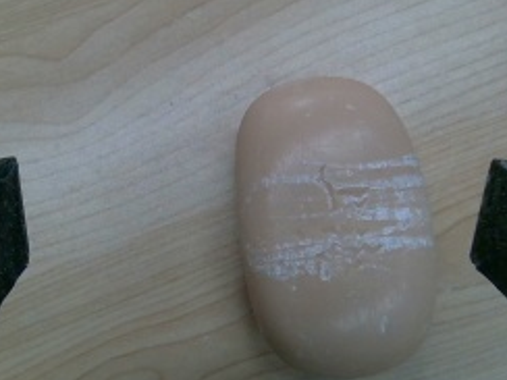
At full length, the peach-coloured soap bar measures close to 0.09 meters.
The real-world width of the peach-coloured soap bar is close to 0.06 meters.
